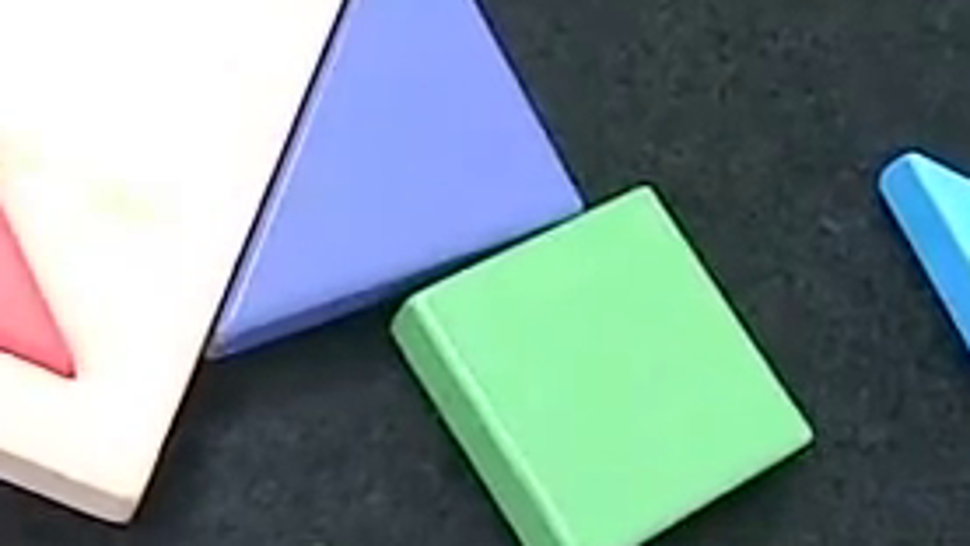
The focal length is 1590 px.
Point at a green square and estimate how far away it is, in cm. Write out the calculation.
Pixel: (586, 362)
Edges: (516, 245), (683, 516)
Size in the image = √((683 - 516)² + (516 - 245)²) = 318 px
Actual size ≈ 3.5 cm
Distance from the camera = focal length · actual size / size in the image = 1590 · 3.5 / 318 = 17.5 cm
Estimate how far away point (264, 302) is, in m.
0.170
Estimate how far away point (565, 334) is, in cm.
17.4
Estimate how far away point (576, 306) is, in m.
0.176
